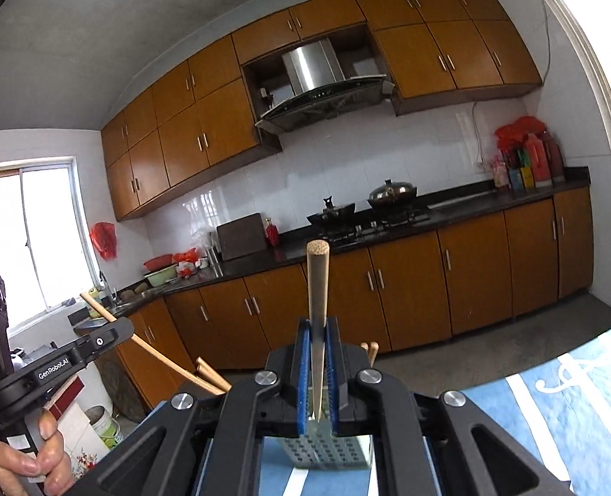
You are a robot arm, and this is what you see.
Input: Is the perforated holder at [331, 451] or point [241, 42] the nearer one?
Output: The perforated holder at [331, 451].
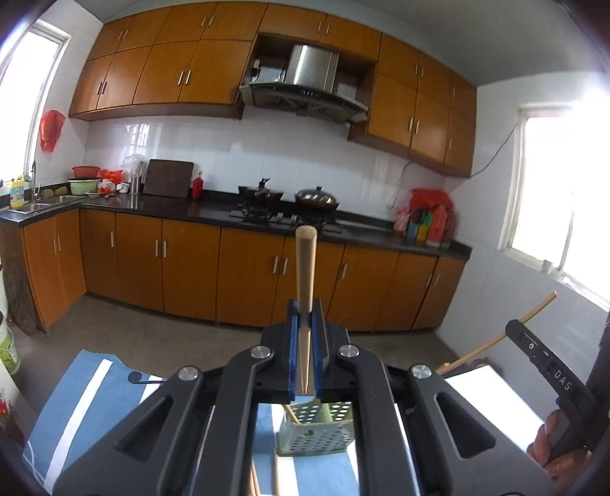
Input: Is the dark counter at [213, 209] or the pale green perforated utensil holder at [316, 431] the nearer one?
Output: The pale green perforated utensil holder.
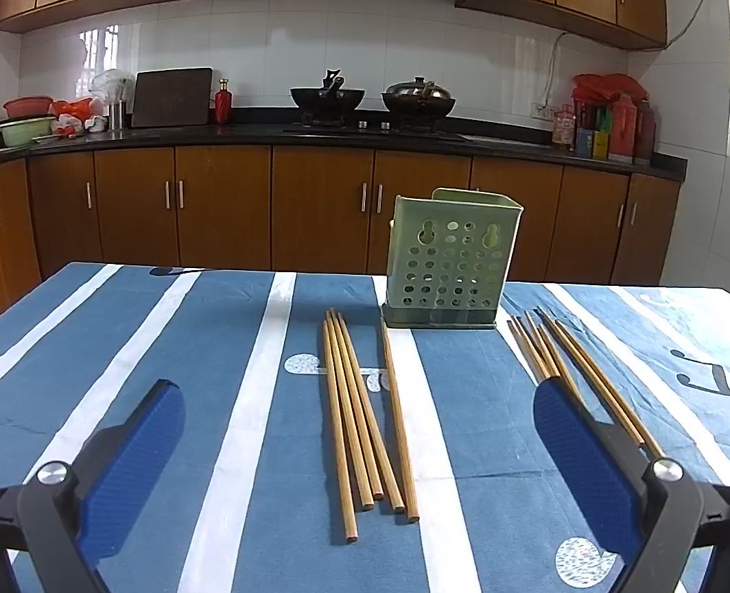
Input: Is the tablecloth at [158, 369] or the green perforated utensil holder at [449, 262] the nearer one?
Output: The tablecloth.
